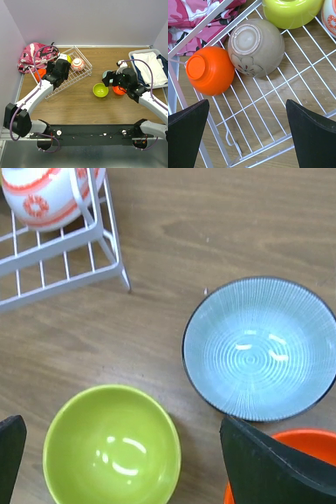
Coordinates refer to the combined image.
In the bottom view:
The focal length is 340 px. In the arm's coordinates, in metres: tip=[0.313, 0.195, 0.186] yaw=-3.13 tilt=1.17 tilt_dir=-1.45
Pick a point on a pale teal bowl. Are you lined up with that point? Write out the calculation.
Pale teal bowl: at (262, 347)
Spot straight below the gripper: (169, 448)
Offset right in the image ≈ 0.078 m
Offset up in the image ≈ 0.085 m
Image right, in the arm's axes = (cos(yaw), sin(yaw)) = (cos(-3.13), sin(-3.13)) = (-1.000, -0.012)
Image up, in the arm's axes = (-sin(yaw), cos(yaw)) = (0.012, -1.000)
Move = offset right × image right + offset up × image up = 0.078 × (-1.000, -0.012) + 0.085 × (0.012, -1.000) = (-0.077, -0.086) m
Target = tip + move = (0.313, 0.195) + (-0.077, -0.086) = (0.236, 0.109) m
Length of the move = √((-0.077)² + (-0.086)²) = 0.115 m
Lined up (within 0.02 m)? 0.115 ≥ 0.02, so no
